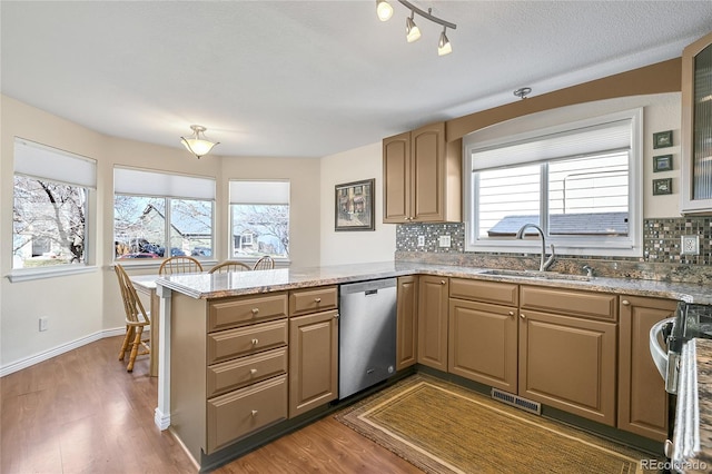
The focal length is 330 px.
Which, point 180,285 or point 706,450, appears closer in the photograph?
point 706,450

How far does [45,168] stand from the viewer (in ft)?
10.6

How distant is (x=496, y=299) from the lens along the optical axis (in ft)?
7.73

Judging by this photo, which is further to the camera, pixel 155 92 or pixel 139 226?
pixel 139 226

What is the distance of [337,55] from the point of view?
208 cm

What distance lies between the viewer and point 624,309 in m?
1.86

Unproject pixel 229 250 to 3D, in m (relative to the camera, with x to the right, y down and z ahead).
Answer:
(-1.82, 0.20, 4.82)

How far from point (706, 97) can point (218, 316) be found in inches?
107

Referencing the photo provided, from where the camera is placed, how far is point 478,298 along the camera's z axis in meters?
2.46

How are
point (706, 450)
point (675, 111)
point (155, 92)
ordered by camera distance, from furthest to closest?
point (155, 92) → point (675, 111) → point (706, 450)

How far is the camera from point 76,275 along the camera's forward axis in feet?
11.6

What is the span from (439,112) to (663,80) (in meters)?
1.48

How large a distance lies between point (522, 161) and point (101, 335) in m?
4.78

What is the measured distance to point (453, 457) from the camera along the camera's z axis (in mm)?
1762

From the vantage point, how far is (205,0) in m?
1.62

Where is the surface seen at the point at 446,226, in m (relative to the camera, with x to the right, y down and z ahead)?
(0.90, -0.11, 3.34)

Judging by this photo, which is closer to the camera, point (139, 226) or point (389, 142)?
point (389, 142)

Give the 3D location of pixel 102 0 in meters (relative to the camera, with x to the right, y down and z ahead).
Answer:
(-1.23, -1.15, 1.63)

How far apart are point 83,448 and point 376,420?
164 centimetres

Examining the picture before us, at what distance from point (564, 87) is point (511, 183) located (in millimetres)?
822

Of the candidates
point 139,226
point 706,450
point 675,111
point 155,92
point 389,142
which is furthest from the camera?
point 139,226

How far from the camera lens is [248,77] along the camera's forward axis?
2.39m

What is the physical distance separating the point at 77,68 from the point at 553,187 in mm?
3618
